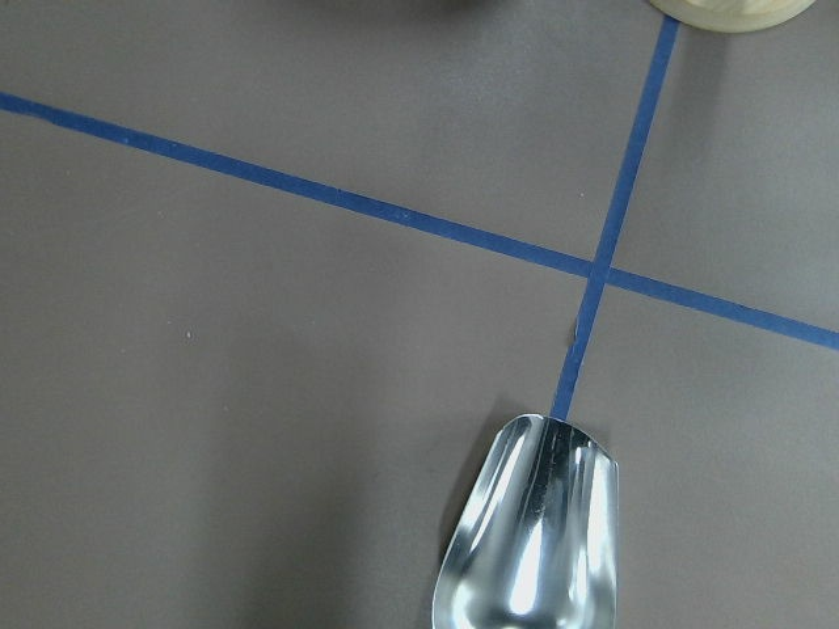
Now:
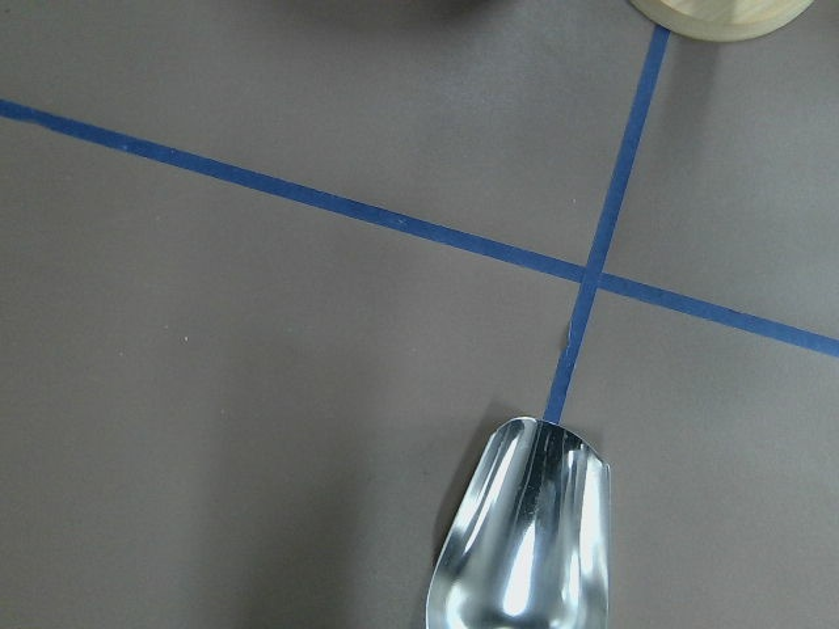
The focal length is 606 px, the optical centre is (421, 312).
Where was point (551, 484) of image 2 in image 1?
[558, 482]
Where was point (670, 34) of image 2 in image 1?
[679, 25]
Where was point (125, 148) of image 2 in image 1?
[126, 142]
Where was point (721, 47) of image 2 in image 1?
[731, 38]
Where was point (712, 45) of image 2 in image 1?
[722, 36]
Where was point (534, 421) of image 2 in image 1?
[541, 418]
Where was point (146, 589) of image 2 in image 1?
[148, 587]
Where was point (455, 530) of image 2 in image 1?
[461, 528]
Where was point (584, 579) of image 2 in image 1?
[591, 578]
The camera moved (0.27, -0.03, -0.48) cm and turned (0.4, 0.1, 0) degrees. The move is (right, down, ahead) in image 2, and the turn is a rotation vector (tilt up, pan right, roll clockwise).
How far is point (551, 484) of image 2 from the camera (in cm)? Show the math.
In image 1: (558, 482)
Lens distortion: small
With the camera's turn undone = (558, 482) rotated by (-0.4, -0.1, 0) degrees = (557, 487)
Disparity in x = 557 − 551 = 6 px, too small to triangulate
Depth by eye ≈ 33.7 cm
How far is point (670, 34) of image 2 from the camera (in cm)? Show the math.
In image 1: (679, 25)
Lens distortion: small
With the camera's turn undone = (679, 25) rotated by (-0.4, -0.1, 0) degrees = (677, 30)
Disparity in x = 677 − 670 = 7 px, too small to triangulate
Depth by eye ≈ 36.5 cm
